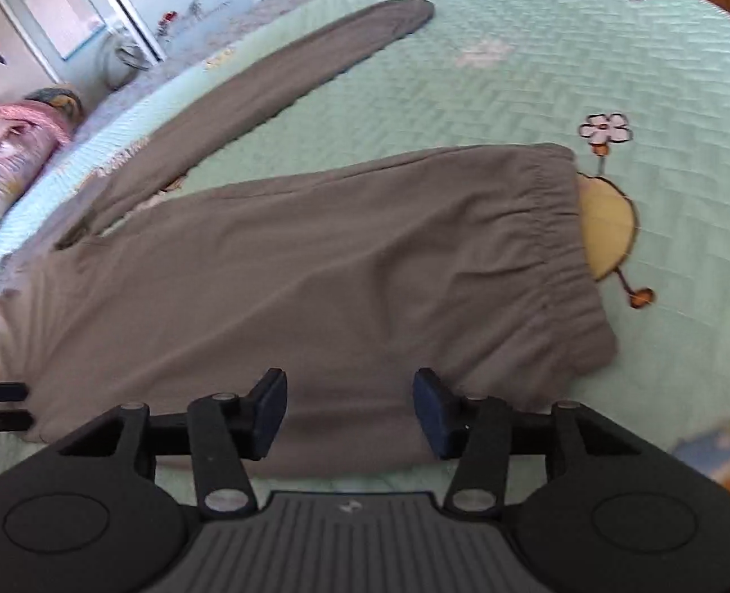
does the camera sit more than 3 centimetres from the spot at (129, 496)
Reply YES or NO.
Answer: YES
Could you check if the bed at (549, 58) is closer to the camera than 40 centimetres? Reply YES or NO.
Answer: YES
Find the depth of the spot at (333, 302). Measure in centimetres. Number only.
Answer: 18.4
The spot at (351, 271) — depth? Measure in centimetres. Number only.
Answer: 18.4
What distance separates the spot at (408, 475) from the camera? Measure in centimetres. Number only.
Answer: 13.9
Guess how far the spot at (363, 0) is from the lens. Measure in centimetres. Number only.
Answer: 57.9
